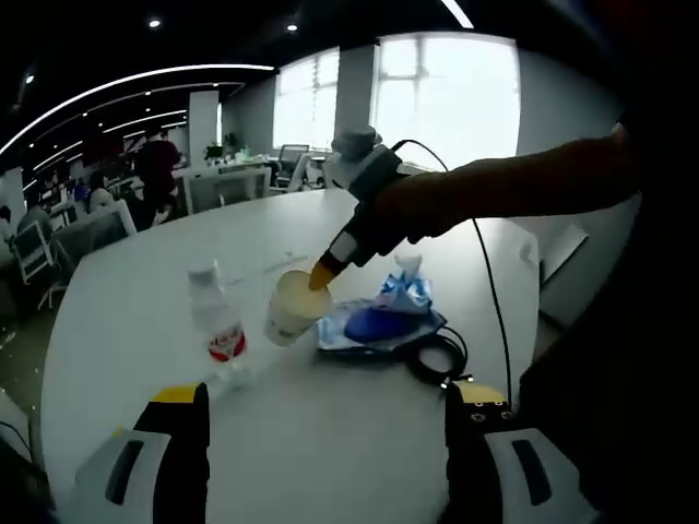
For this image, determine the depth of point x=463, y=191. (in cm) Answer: Approximately 16.3 cm.
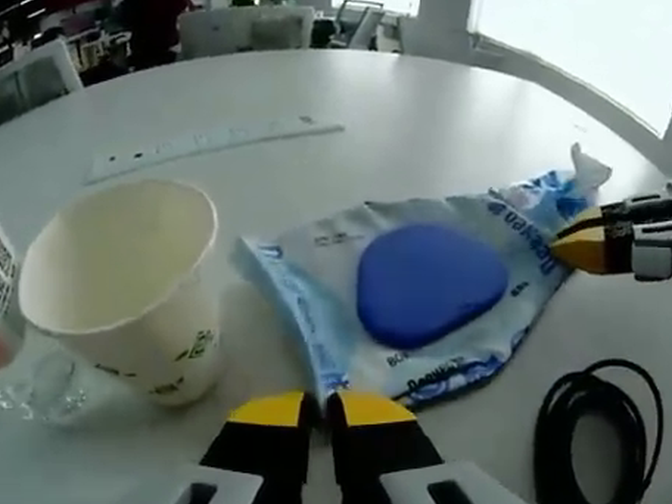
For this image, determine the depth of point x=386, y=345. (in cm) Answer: Approximately 14.1 cm.
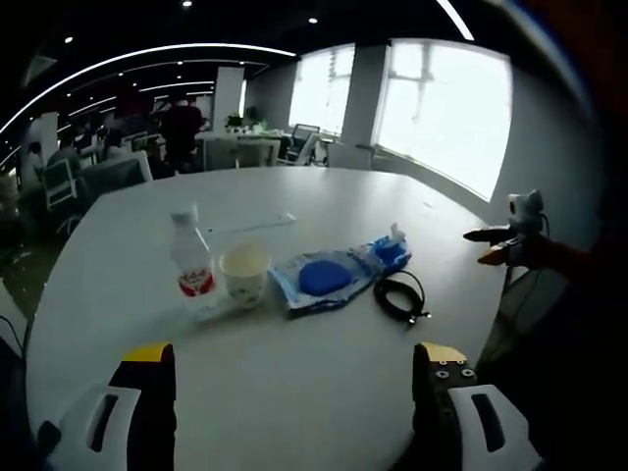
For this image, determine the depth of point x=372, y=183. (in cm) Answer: Approximately 87.7 cm.
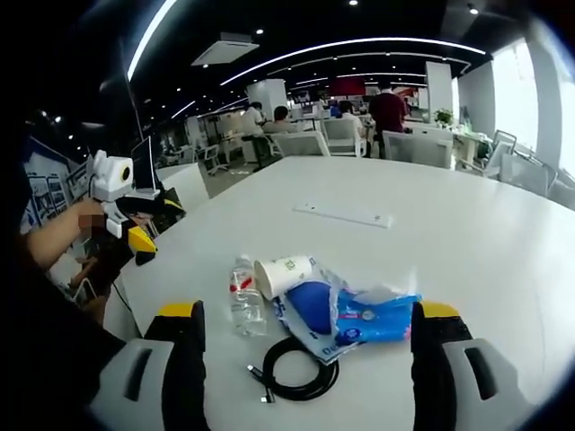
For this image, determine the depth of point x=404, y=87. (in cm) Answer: Approximately 379.3 cm.
